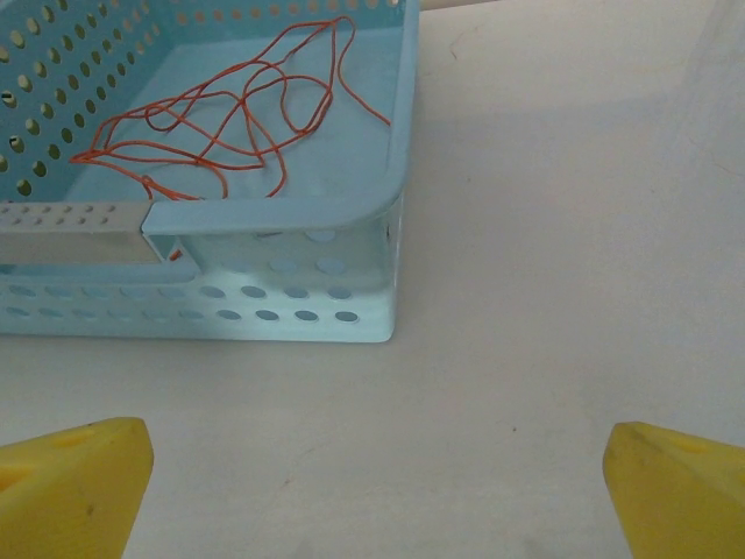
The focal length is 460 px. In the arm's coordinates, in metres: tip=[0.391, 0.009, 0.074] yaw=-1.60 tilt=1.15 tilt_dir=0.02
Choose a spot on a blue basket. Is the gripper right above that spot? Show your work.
Blue basket: at (292, 213)
Going straight down, the gripper lands at: (397, 512)
Offset right in the picture: about -0.017 m
Offset up in the picture: about 0.048 m
Picture right, in the arm's axes = (cos(yaw), sin(yaw)) = (cos(-1.60), sin(-1.60)) = (-0.029, -1.000)
Picture up, in the arm's axes = (-sin(yaw), cos(yaw)) = (1.000, -0.029)
Move = offset right * picture right + offset up * picture up = -0.017 * (-0.029, -1.000) + 0.048 * (1.000, -0.029) = (0.048, 0.016) m
Goal = tip + move = (0.391, 0.009) + (0.048, 0.016) = (0.439, 0.025) m
Distance to move = sqrt(0.048^2 + 0.016^2) = 0.051 m
Lined up (within 0.02 m)? 0.051 >= 0.02, so no
